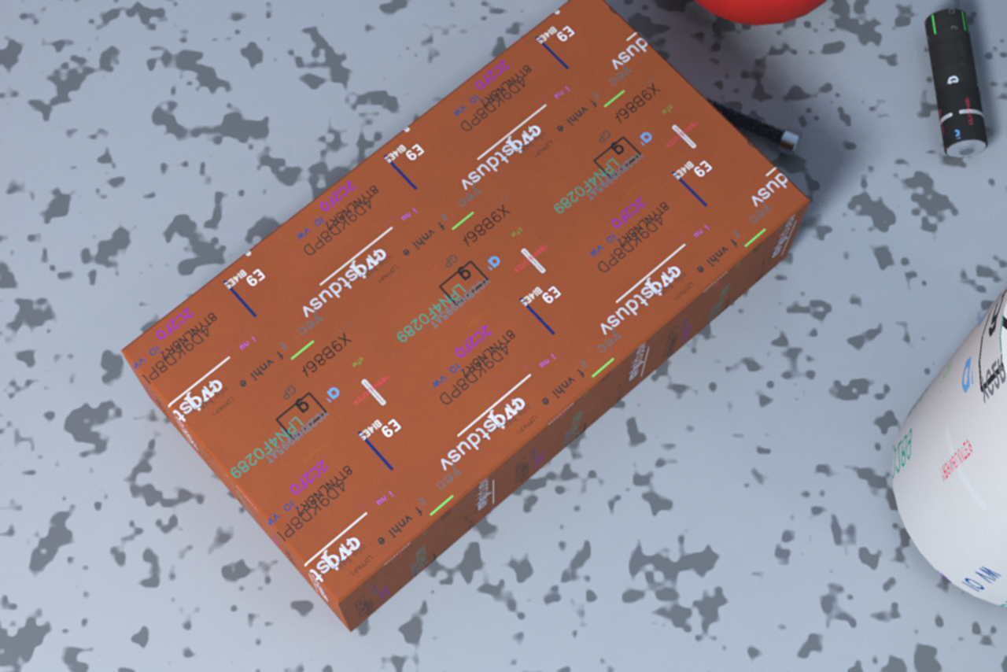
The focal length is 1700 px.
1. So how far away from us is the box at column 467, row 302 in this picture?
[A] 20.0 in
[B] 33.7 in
A
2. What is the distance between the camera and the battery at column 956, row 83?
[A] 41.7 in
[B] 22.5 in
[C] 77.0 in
B
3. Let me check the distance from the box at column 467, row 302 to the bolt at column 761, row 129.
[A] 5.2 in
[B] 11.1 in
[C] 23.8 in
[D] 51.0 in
A
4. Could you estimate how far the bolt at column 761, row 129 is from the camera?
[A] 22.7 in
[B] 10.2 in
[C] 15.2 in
A
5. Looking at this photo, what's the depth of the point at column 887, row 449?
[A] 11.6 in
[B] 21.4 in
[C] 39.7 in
B
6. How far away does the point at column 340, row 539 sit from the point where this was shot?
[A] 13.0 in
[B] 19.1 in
B
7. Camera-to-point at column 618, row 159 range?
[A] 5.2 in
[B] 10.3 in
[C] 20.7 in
C
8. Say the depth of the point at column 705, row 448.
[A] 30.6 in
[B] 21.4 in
B
